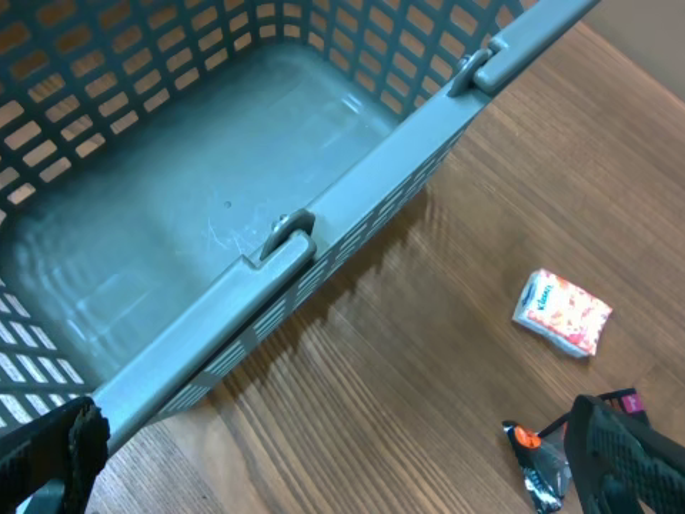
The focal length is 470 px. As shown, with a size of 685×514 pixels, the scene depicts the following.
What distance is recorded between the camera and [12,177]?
14.50 inches

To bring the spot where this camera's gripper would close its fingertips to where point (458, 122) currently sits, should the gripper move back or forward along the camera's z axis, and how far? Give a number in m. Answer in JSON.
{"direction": "forward", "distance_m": 0.078}

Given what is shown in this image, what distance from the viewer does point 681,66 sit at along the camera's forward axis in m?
0.537

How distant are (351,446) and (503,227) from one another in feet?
0.841

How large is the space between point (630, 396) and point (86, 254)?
48.9 cm

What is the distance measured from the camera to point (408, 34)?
0.382 meters

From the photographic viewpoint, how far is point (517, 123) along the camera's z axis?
1.695 feet

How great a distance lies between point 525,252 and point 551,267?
29 millimetres

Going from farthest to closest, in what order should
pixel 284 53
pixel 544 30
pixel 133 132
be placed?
pixel 284 53
pixel 133 132
pixel 544 30

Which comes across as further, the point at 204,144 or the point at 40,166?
the point at 204,144

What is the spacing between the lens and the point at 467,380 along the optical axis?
410 millimetres

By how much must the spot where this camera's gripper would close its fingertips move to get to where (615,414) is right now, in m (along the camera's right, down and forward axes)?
(0.050, -0.006, -0.014)

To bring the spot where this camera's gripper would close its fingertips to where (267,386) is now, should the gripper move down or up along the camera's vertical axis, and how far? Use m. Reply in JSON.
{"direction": "down", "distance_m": 0.077}

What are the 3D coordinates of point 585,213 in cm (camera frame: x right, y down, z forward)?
(25.2, -4.5, 48.1)

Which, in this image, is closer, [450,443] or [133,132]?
[450,443]

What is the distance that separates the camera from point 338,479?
374mm

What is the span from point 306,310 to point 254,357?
0.061 metres

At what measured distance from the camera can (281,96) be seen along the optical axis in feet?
1.526

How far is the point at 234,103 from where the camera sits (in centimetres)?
45.5

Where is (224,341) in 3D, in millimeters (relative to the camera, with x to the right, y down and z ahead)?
(-34, 25, 134)

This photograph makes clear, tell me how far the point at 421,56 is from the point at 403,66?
25 mm

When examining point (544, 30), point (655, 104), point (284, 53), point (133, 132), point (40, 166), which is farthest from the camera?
point (655, 104)

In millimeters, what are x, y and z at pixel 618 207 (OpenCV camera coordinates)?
(290, -52, 487)

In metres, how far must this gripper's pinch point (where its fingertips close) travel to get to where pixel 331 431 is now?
0.312

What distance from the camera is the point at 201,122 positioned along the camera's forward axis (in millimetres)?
444

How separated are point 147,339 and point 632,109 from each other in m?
0.574

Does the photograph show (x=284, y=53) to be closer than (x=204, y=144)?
No
